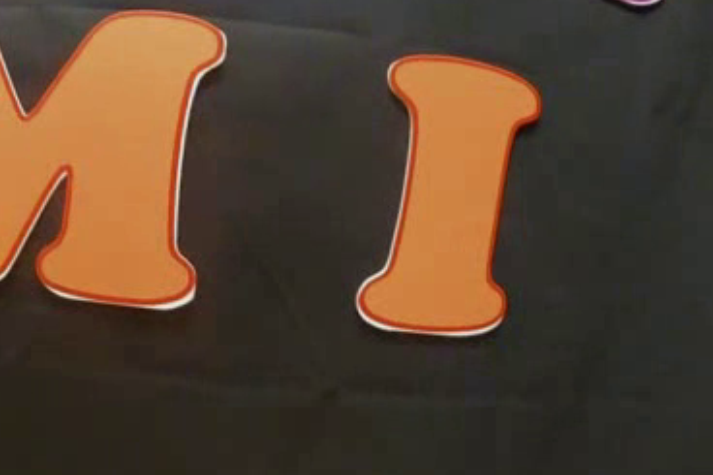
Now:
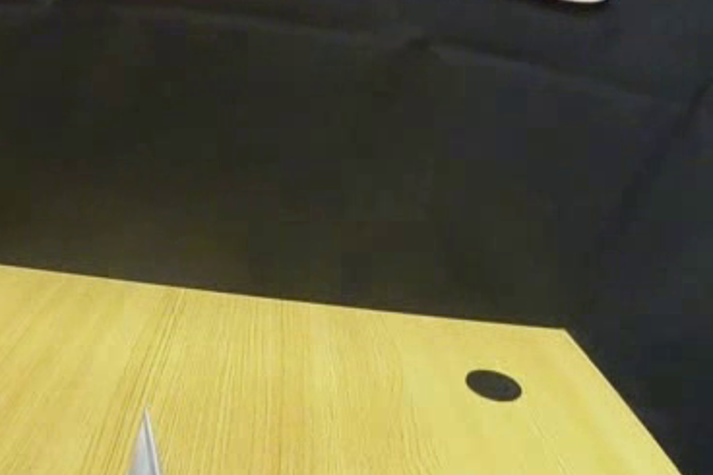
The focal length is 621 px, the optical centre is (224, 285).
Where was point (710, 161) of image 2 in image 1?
[594, 436]
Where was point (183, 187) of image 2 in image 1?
out of view
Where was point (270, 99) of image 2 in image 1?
[203, 438]
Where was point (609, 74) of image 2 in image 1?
[497, 387]
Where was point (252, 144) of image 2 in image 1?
[188, 472]
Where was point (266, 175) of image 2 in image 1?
out of view
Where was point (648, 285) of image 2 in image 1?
out of view
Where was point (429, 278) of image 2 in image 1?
out of view
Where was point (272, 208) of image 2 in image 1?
out of view
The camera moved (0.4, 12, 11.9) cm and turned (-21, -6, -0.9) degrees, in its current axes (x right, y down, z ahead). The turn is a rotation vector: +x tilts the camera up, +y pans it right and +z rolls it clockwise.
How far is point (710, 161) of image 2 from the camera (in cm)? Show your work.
Same point in image 1: (594, 436)
Lens distortion: too large to triangulate
Depth by eye ≈ 45.7 cm
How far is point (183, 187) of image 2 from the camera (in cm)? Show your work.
Same point in image 1: out of view, so can't triangulate
Depth by eye ≈ 54.4 cm
